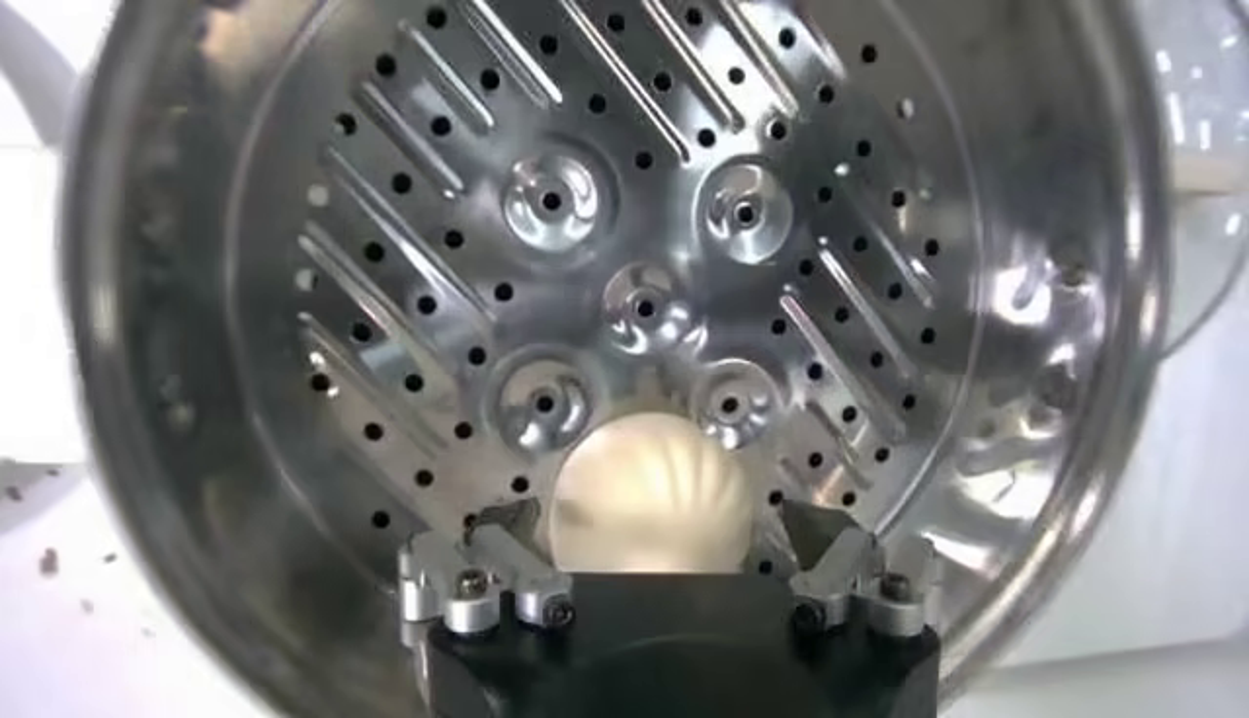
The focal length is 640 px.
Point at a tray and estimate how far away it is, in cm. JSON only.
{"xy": [625, 198], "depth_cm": 24.0}
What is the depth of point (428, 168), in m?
0.226
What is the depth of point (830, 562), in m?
0.165
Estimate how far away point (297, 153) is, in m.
0.212
